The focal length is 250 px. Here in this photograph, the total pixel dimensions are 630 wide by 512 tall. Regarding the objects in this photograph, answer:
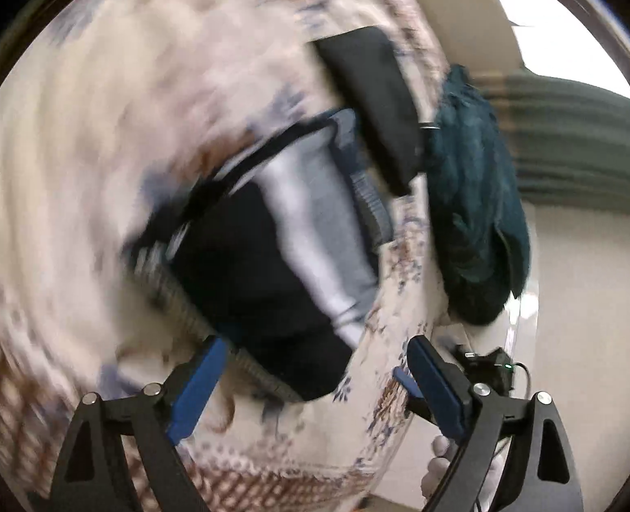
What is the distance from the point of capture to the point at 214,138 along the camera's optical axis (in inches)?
7.79

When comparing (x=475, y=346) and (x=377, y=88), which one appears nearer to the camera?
(x=377, y=88)

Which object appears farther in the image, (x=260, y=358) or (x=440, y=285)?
(x=440, y=285)

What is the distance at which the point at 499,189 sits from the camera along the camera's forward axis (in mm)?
607

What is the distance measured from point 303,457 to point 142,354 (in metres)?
0.314

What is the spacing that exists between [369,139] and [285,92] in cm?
16.8

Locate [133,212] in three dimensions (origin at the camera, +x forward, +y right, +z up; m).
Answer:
(0.152, -0.139, 0.035)

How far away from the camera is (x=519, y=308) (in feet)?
2.823

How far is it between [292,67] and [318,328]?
0.964ft

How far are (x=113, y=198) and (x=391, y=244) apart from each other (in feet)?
1.450

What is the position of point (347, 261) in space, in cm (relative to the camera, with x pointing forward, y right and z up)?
(24.8, 3.2, -0.5)

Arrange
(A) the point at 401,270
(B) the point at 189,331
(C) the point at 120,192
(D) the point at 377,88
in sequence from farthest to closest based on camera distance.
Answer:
(A) the point at 401,270 → (D) the point at 377,88 → (B) the point at 189,331 → (C) the point at 120,192

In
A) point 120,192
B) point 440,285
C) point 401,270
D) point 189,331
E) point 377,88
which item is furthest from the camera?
point 440,285

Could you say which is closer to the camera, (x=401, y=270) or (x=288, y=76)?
(x=288, y=76)

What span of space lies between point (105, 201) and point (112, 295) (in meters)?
0.071

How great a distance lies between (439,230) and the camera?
631 mm

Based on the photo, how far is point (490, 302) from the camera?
2.638 ft

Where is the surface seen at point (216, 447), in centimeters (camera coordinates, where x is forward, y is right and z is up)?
(20.1, -11.0, -21.2)

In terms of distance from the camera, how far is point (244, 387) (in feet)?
0.760

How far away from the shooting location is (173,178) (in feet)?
0.574

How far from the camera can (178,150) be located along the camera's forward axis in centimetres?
17.5

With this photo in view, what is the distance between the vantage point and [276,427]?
0.268 m

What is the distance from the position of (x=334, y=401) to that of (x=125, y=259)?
1.185 feet
